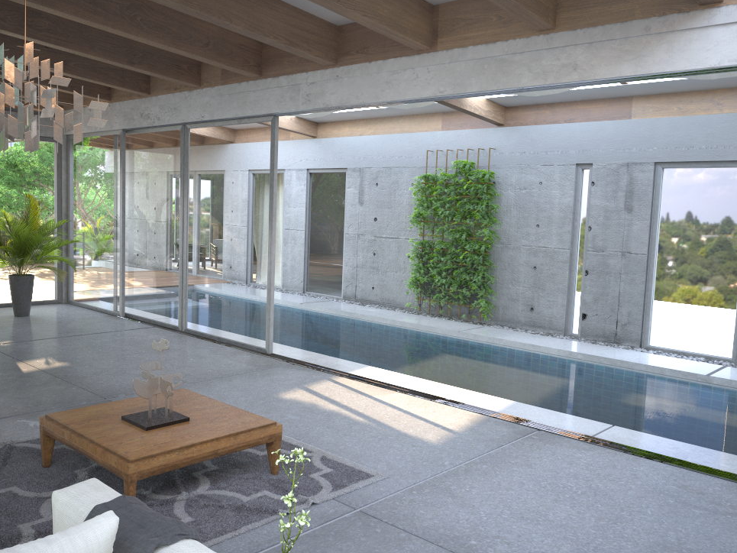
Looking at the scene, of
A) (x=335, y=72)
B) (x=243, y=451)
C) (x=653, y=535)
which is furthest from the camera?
(x=335, y=72)

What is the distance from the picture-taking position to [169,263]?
30.4 ft

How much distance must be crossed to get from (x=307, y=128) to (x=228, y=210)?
521 cm

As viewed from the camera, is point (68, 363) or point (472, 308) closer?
point (68, 363)

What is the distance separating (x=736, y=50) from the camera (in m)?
4.35

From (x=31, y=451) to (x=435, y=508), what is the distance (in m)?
2.72

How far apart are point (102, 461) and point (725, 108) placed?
8.10m

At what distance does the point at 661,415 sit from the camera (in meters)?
6.21

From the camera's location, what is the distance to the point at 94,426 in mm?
4066

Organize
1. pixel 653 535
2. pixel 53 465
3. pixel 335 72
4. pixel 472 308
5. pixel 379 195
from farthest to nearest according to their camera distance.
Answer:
pixel 379 195 → pixel 472 308 → pixel 335 72 → pixel 53 465 → pixel 653 535

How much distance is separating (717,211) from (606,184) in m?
1.47

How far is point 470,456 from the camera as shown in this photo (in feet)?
15.7

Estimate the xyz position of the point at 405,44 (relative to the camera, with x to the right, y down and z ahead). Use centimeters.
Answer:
(32, -201, 588)

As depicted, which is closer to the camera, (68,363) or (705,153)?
(68,363)

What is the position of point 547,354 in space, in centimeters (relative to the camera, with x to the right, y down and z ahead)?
(234, 102, 886)

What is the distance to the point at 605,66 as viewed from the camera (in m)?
4.93

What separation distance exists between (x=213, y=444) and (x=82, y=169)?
26.5ft

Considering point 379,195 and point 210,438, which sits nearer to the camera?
point 210,438

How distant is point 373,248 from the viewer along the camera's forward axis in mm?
12270

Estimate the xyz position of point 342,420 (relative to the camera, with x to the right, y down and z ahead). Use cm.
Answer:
(-21, 117, 551)

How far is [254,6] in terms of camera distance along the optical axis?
5.94 m

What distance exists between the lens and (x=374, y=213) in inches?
481

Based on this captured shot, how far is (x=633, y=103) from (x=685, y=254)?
7.06ft
